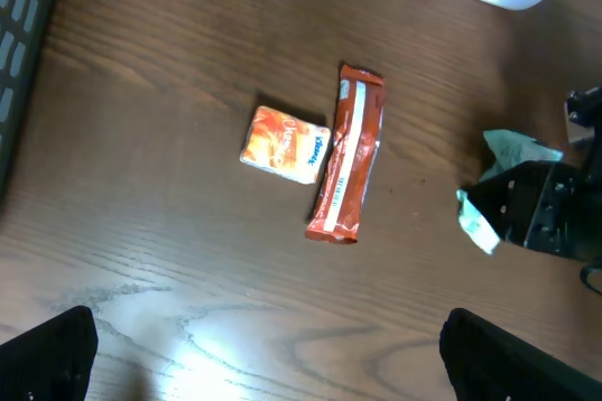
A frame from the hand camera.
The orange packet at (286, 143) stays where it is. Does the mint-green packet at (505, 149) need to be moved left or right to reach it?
Left.
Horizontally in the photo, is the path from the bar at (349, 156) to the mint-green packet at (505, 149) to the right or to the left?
Right.
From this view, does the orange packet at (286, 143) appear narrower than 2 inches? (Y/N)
N.
